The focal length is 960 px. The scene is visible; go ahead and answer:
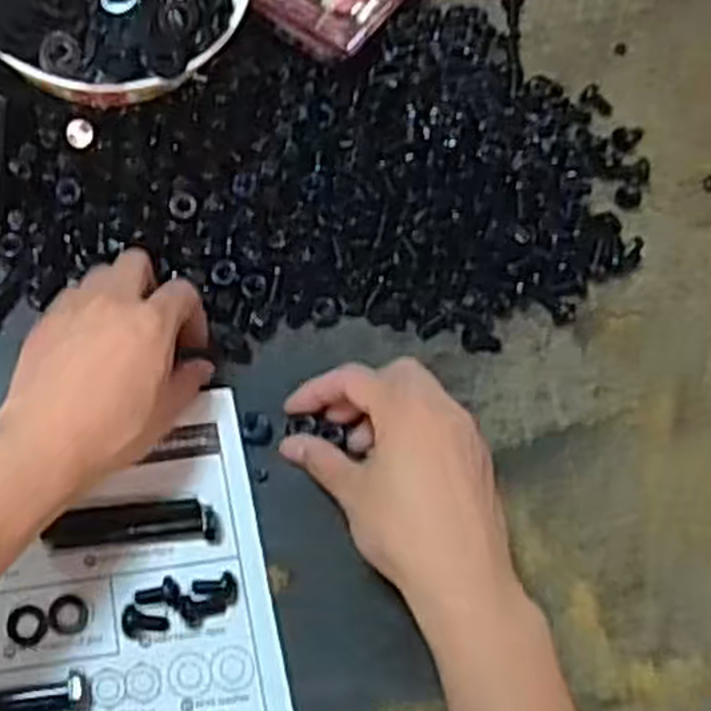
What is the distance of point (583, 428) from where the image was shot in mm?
546

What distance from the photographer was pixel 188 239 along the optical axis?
517 mm

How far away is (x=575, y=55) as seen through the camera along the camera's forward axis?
26.15 inches

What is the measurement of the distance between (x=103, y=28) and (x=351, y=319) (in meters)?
0.209

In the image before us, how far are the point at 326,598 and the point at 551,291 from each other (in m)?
0.217

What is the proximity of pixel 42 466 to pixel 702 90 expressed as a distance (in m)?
0.499

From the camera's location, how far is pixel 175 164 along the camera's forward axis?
51.3 cm

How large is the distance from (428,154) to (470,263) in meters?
0.065

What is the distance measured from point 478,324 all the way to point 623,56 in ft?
0.787

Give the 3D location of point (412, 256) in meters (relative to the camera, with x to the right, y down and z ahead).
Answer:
(0.029, -0.055, 0.543)

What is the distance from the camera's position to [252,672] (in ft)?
1.499

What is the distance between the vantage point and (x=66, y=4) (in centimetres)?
43.6

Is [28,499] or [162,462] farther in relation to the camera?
[162,462]

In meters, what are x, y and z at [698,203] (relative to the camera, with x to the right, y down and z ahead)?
(0.201, -0.093, 0.622)

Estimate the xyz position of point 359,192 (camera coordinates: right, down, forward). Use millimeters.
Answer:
(0, -89, 529)

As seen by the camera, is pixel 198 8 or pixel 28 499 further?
pixel 198 8

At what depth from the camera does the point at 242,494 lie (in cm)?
49.3

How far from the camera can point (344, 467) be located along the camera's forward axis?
1.547 feet

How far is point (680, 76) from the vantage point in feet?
2.196

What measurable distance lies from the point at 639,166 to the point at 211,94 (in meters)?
0.275
